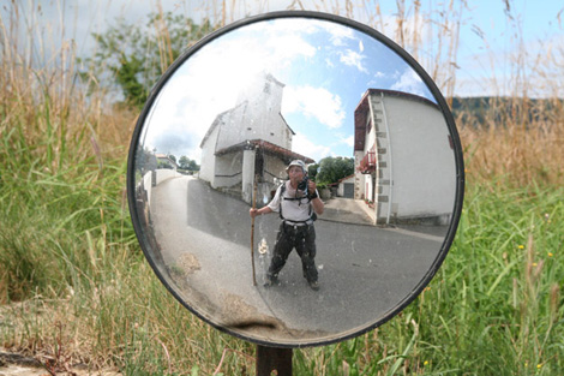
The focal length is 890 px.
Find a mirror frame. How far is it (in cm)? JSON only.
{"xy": [379, 40], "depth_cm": 157.4}
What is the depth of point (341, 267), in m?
1.534
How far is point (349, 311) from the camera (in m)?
1.579
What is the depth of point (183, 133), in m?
1.577
